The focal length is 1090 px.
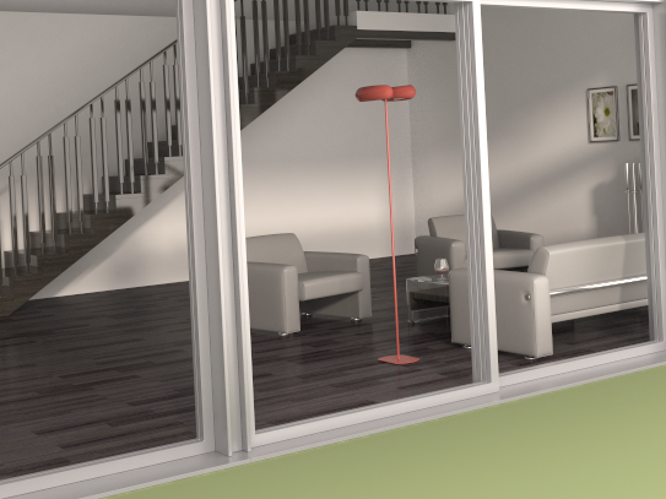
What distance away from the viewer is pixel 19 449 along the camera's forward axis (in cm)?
546

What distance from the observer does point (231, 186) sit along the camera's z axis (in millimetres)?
5021

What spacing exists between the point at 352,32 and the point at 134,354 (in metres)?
5.77

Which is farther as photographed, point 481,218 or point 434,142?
point 434,142

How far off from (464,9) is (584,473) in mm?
2621

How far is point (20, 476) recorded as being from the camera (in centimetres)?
471

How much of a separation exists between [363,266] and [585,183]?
3.94m

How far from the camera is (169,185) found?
36.7ft

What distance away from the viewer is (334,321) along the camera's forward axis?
8926 millimetres

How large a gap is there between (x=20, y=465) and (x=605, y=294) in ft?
13.2

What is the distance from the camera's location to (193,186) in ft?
16.5

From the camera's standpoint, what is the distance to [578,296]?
23.6 ft

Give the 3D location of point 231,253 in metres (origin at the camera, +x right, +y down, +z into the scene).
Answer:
(-0.47, 0.01, 5.06)

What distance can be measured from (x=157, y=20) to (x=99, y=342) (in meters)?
4.85

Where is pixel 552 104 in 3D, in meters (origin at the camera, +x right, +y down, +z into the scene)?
(2.45, -1.62, 12.02)

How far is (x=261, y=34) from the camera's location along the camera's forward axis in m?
12.8

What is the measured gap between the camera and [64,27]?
37.6ft

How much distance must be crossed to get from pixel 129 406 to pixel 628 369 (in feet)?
9.50

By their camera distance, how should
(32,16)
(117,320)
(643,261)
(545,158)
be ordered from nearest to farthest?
(643,261), (117,320), (32,16), (545,158)

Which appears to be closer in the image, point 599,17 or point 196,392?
point 196,392

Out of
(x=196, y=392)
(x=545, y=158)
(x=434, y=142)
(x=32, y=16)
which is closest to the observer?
(x=196, y=392)

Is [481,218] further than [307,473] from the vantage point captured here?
Yes

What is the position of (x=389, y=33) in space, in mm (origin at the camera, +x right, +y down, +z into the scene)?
(667, -2548, 12667)
